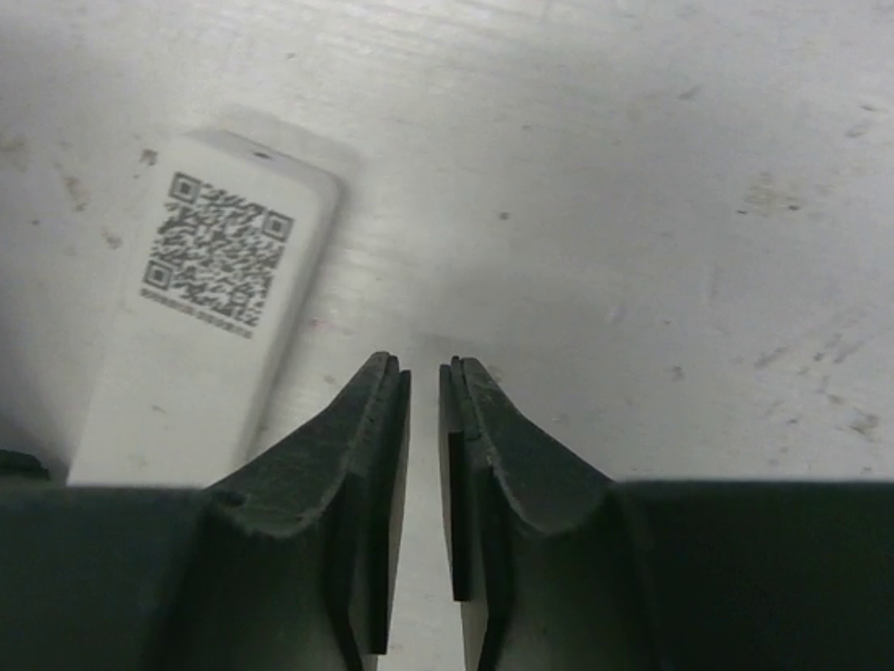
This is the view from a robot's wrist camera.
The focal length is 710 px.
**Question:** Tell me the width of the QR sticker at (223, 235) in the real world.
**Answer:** Approximately 2.5 cm.

